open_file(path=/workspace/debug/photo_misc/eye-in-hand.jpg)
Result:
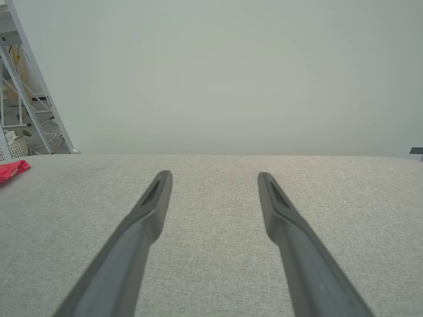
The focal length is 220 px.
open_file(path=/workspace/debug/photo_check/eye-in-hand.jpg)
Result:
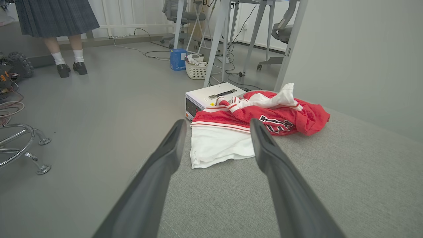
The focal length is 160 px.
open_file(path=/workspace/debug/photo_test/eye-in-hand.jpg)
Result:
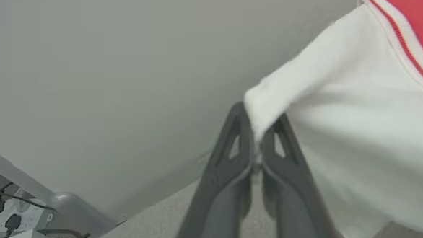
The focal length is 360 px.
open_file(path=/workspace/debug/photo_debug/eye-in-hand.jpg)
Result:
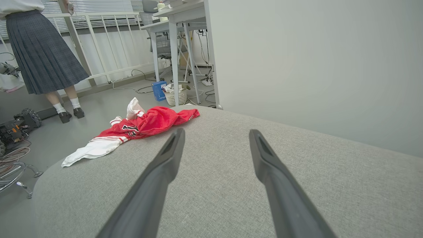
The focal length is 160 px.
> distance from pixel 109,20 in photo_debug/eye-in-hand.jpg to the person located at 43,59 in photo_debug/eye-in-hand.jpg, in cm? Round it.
144 centimeters
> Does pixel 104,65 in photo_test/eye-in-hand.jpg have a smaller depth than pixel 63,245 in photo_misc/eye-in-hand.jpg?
no
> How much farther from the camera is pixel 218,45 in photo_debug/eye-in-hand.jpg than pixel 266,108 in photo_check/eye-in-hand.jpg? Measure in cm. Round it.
39 centimeters
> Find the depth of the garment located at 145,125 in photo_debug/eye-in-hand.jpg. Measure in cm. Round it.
38 centimeters
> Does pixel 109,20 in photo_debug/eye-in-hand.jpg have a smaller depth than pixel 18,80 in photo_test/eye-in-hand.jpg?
no
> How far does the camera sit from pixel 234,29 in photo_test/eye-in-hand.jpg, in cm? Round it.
53 centimeters
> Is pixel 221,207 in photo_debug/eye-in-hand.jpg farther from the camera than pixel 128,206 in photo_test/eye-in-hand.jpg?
no
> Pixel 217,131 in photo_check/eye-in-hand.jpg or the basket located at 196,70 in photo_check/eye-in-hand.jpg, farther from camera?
the basket located at 196,70 in photo_check/eye-in-hand.jpg
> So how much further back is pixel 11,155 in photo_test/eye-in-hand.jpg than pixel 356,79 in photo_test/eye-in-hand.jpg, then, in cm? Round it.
44 centimeters
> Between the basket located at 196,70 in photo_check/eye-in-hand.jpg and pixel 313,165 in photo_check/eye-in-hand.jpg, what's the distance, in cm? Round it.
129 centimeters
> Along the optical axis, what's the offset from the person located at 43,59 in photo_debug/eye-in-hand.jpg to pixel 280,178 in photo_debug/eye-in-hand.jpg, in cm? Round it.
-129 centimeters
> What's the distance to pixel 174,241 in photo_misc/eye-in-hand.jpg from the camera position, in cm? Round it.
27 centimeters
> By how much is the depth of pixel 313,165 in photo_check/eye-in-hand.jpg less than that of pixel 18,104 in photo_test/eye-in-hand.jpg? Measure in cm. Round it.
25 centimeters
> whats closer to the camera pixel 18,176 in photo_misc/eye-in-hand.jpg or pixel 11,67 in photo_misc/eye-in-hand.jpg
pixel 18,176 in photo_misc/eye-in-hand.jpg
